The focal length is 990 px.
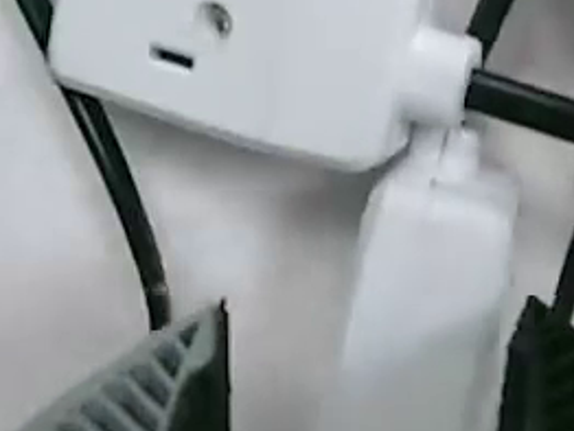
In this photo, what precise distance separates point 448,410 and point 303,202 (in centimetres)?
3.4

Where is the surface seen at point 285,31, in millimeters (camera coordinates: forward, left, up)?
(110, 0, 21)

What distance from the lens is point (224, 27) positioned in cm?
11.4

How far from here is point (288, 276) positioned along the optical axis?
0.145 m

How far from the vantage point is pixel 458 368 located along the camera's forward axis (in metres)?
0.125

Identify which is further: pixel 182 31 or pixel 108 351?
pixel 108 351

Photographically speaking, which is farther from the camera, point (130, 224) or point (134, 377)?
point (130, 224)

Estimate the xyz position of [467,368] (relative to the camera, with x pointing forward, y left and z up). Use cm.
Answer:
(12.5, -2.2, -1.9)

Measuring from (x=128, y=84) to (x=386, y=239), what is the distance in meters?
0.036

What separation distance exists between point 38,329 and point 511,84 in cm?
8.2

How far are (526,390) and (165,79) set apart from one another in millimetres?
56

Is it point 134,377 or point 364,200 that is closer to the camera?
point 134,377

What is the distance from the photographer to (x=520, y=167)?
13.6cm

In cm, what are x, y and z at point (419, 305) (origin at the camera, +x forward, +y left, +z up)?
(12.3, -1.6, -1.1)

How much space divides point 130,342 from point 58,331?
0.037 ft

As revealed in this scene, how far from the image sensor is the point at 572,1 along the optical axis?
0.414 ft

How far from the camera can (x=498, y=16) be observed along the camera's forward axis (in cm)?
11.2

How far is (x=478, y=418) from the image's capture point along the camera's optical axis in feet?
0.424

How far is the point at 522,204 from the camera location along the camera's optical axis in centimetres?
13.8

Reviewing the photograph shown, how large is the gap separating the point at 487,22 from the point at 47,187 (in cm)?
6.7

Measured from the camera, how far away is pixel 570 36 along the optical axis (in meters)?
0.128
